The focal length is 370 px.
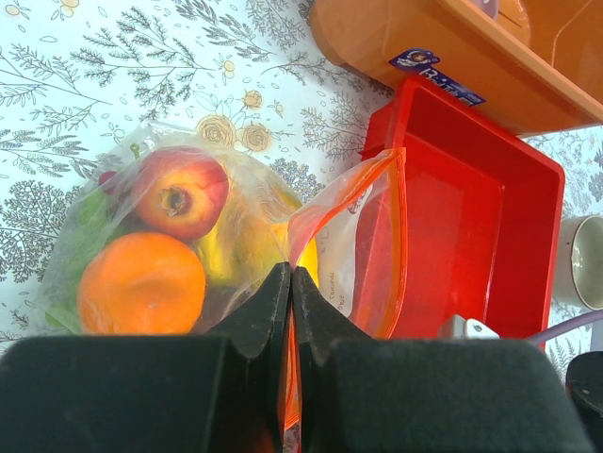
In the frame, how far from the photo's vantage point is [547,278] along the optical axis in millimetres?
459

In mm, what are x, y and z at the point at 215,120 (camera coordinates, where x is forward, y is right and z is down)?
(354, -76, -105)

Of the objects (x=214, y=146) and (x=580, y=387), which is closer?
(x=580, y=387)

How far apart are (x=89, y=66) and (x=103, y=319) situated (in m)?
0.216

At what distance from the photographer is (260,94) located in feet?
1.232

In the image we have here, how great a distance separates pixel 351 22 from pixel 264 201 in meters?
0.201

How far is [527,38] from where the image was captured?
54.0 centimetres

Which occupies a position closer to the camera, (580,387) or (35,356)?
(35,356)

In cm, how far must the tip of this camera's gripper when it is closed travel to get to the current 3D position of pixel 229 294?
13.6

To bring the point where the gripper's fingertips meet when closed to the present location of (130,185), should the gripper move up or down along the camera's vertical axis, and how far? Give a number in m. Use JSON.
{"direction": "up", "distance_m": 0.050}

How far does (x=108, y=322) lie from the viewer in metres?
0.223

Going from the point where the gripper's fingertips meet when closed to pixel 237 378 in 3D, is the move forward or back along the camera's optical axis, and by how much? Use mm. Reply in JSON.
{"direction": "back", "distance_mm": 109}

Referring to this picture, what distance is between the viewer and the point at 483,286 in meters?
0.515

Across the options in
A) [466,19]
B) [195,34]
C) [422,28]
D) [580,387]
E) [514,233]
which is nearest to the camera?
[580,387]

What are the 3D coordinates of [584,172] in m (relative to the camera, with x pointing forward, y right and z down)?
(0.656, 0.522, -0.104)

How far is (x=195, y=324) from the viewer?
0.828 ft

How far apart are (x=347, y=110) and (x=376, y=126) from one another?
0.127ft

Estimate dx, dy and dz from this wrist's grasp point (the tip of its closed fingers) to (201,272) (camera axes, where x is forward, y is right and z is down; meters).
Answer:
(0.100, -0.061, 0.010)

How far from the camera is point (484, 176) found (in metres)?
0.521

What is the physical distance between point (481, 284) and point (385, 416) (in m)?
0.551

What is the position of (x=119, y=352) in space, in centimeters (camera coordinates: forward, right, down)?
(3.2, -1.5, 1.1)

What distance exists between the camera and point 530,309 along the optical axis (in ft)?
1.524

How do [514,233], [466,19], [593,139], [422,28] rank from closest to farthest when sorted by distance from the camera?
[466,19] → [422,28] → [514,233] → [593,139]

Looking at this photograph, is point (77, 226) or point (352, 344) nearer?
point (352, 344)

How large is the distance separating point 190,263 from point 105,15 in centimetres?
23.6

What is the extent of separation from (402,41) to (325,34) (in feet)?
0.293

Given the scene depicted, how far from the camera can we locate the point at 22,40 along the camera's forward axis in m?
0.286
